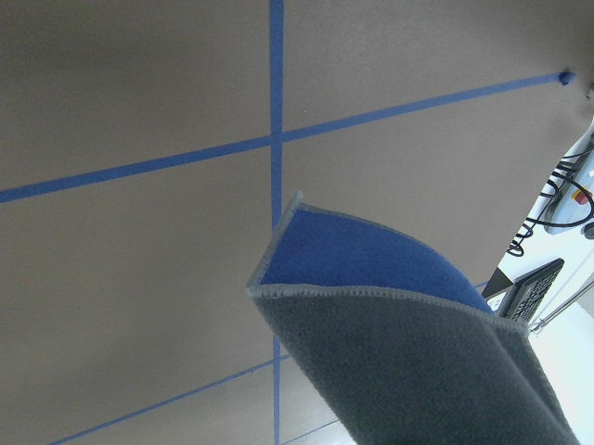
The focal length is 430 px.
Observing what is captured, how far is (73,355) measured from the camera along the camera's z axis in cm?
44.5

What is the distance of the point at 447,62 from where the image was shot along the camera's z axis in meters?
0.377

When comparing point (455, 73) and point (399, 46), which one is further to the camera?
point (455, 73)

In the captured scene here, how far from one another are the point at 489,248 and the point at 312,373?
23.48 inches

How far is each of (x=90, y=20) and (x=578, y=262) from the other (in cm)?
134.1

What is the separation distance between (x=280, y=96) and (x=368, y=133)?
0.102m

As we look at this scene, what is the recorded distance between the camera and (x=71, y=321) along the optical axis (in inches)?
16.07

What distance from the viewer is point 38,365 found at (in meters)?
0.432

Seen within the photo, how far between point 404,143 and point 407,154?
0.017 meters

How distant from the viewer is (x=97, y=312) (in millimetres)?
415

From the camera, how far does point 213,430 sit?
2.388 ft

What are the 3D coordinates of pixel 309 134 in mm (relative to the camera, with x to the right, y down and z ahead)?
(10, -77, 370)

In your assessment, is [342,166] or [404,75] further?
[342,166]

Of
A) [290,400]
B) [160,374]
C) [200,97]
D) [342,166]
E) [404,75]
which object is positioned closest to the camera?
[200,97]

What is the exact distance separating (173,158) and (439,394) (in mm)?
259

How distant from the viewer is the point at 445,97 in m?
0.405

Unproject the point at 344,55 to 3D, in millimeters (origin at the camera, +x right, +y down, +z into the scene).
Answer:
(36, -130, 330)

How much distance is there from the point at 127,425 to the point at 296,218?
0.544 meters

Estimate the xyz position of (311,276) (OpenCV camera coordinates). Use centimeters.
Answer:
(0.5, 2.0, 16.7)

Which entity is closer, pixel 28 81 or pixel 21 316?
pixel 28 81

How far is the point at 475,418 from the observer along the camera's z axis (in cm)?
13.8

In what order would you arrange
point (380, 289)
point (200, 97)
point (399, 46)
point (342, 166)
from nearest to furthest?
point (380, 289), point (200, 97), point (399, 46), point (342, 166)

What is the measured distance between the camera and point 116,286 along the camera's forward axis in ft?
1.315
